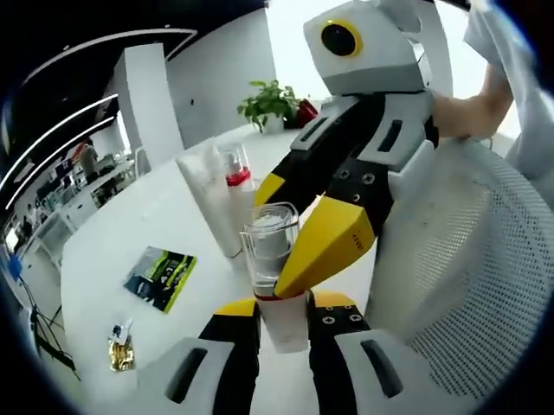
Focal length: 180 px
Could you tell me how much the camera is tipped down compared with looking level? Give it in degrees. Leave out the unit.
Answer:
34
